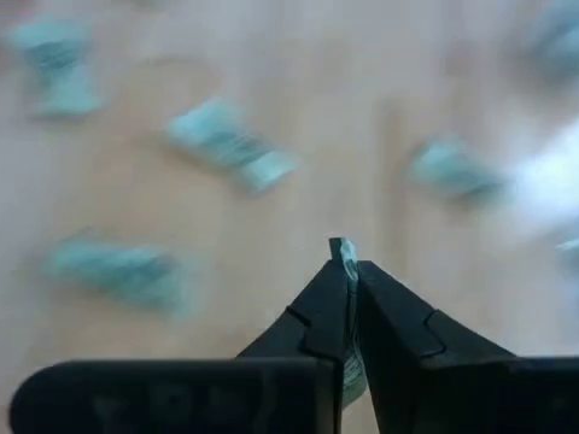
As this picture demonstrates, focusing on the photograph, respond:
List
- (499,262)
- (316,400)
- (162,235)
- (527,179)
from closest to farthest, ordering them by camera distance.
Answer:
(316,400) < (162,235) < (499,262) < (527,179)

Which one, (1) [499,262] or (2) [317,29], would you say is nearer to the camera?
(1) [499,262]

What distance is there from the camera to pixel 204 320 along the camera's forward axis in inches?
6.25

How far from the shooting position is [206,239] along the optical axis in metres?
0.170

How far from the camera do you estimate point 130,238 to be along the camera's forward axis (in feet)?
0.539

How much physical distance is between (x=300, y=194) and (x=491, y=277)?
10.6 cm

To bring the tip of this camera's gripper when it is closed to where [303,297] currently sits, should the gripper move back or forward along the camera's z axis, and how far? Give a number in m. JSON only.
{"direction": "back", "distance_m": 0.025}

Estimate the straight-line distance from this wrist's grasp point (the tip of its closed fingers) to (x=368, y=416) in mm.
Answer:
81

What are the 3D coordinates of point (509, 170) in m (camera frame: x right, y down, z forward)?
(0.130, -0.028, 0.223)

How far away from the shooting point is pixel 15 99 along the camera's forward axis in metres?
0.175

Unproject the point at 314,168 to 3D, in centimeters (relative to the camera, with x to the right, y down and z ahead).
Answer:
(1.3, -2.4, 19.5)

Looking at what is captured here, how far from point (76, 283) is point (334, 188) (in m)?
0.116

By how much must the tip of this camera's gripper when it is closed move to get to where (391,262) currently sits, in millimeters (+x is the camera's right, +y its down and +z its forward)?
(29, 4, 77)

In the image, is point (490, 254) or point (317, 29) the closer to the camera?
point (490, 254)

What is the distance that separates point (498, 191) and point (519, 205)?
0.048 feet

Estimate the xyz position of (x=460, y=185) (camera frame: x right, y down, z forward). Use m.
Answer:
(0.093, -0.017, 0.208)

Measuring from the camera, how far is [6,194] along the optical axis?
0.161 metres

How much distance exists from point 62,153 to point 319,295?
141 mm

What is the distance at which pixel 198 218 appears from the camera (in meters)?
0.173

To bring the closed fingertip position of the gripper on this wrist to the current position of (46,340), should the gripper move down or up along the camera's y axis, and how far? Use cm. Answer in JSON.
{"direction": "down", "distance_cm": 2.6}

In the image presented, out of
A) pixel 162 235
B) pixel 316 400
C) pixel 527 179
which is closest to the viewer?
pixel 316 400

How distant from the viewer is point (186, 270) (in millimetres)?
164

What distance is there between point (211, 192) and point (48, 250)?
0.215ft

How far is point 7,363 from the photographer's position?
5.54 inches

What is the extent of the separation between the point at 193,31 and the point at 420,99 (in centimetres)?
13.2

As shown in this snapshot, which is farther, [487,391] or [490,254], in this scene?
[490,254]

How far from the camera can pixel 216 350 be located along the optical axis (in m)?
0.155
